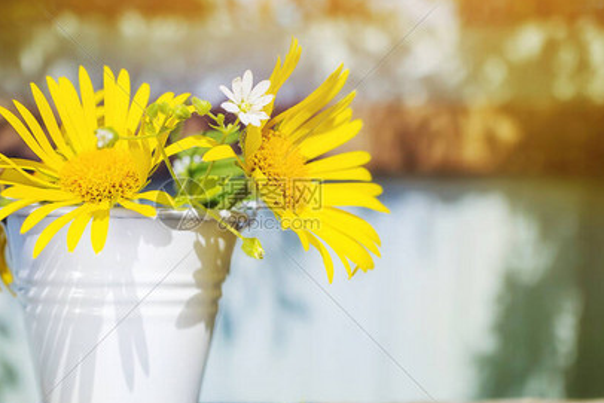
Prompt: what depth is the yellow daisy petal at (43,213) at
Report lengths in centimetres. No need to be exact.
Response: about 31 cm

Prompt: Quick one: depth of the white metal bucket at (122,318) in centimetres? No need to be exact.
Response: about 33 cm

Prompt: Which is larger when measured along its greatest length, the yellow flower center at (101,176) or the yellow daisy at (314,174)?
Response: the yellow daisy

